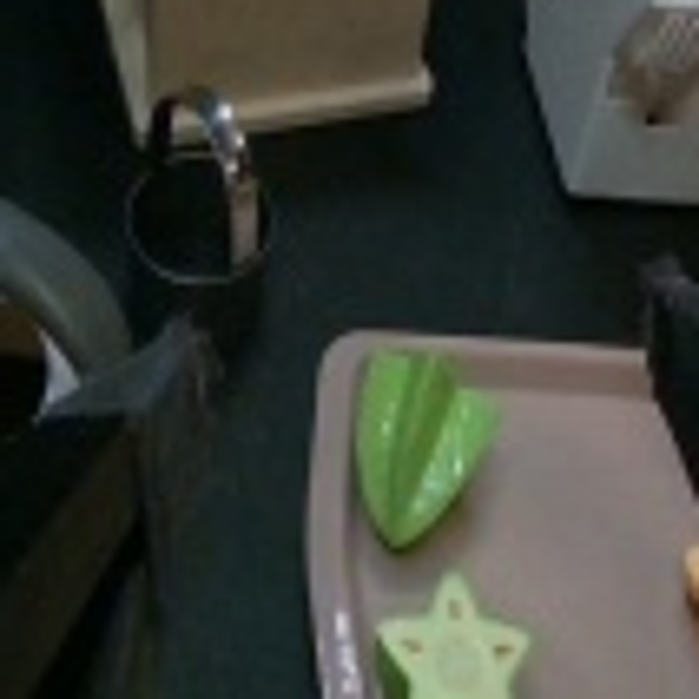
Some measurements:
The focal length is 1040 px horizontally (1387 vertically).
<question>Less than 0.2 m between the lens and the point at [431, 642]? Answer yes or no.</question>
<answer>No.</answer>
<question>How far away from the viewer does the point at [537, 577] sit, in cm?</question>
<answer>38</answer>
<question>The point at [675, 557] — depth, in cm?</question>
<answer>39</answer>
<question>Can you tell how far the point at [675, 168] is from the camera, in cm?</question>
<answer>50</answer>
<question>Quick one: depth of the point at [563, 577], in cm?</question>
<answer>38</answer>
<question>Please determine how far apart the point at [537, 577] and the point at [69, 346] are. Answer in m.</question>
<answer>0.18</answer>
